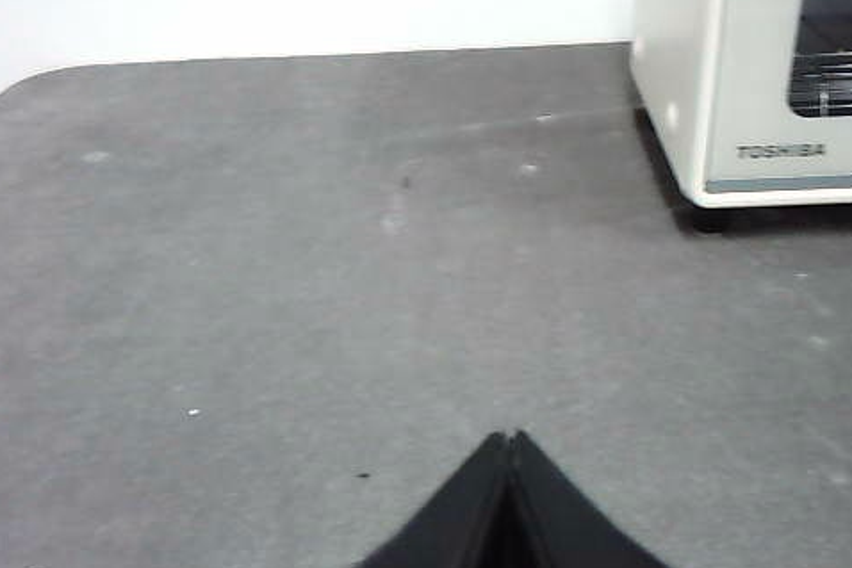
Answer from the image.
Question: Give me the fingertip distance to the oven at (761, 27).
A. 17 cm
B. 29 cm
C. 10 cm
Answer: B

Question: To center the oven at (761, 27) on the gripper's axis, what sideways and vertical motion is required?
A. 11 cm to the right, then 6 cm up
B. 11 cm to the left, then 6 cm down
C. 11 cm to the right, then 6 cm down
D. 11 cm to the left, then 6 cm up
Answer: A

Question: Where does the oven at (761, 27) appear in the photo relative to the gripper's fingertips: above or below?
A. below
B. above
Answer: B

